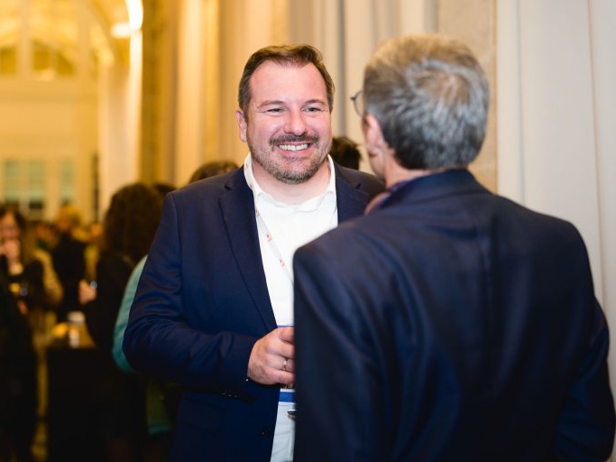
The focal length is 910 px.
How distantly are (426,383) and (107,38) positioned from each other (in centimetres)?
1514

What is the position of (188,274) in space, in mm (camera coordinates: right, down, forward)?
(-287, 105, 2185)

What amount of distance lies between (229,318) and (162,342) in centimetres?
17

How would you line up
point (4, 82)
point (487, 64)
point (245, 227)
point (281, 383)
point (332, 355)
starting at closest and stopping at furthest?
point (332, 355) → point (281, 383) → point (245, 227) → point (487, 64) → point (4, 82)

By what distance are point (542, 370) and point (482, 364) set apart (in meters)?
0.13

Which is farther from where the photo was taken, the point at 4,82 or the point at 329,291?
the point at 4,82

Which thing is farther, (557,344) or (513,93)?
(513,93)

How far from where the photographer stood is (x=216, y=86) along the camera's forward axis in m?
7.49

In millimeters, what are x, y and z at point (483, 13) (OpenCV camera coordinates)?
(570, -706, 2943)

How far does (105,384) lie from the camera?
13.9ft

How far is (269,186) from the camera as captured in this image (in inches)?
89.8

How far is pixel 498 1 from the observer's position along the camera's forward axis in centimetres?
264

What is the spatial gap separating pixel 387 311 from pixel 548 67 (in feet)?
4.45

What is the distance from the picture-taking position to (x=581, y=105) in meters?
2.44

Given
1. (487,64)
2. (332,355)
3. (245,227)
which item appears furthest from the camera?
(487,64)

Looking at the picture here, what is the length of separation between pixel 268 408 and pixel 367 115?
873 mm

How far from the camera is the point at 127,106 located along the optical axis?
1427cm

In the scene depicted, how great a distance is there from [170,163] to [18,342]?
17.3 ft

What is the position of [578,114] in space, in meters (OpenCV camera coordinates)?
(0.73, -0.31, 2.44)

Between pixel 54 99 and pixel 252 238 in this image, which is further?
pixel 54 99

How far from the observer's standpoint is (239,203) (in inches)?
89.4

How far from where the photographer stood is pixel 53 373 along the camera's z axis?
18.2 ft

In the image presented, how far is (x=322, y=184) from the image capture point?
2299mm
